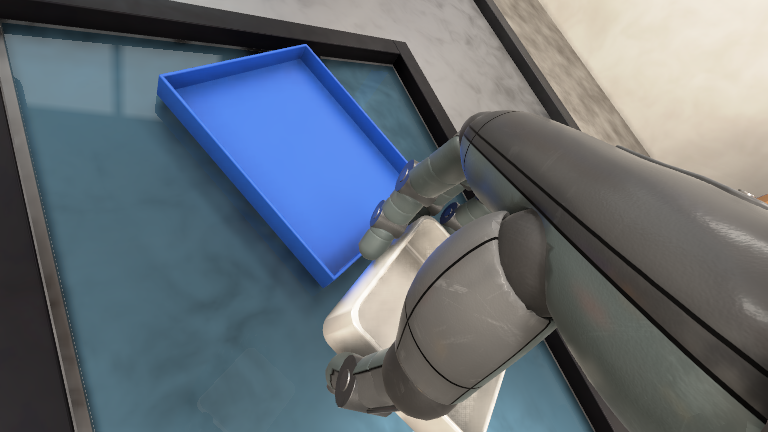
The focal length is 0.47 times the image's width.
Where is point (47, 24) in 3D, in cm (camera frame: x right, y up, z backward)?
(-34.6, 19.7, -38.2)

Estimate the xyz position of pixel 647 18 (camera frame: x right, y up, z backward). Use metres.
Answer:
(2.964, 2.221, -4.183)

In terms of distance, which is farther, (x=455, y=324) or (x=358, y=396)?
(x=358, y=396)

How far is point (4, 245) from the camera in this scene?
0.862 ft

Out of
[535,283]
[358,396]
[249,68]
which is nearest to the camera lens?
[535,283]

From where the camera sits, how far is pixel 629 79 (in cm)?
440.9

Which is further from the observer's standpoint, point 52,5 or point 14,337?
point 52,5

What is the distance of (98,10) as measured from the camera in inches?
15.38

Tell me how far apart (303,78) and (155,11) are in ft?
0.61

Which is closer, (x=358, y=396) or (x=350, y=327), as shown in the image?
(x=358, y=396)

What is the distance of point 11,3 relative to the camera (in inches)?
13.86

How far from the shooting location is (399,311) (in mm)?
219

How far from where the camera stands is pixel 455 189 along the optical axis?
21.5 centimetres

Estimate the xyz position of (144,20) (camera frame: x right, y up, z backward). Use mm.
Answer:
(-271, 221, -421)

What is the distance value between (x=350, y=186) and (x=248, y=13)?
0.31 meters

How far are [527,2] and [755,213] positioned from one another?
5.61 meters

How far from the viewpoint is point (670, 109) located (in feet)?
13.70

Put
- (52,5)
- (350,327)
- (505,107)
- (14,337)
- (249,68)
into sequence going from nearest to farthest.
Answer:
(350,327)
(14,337)
(52,5)
(249,68)
(505,107)

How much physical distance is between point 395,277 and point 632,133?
17.274ft

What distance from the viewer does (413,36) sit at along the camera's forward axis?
0.80 metres

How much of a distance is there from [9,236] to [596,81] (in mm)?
5559

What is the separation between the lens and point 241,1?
556mm

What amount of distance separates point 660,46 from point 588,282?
213.71 inches
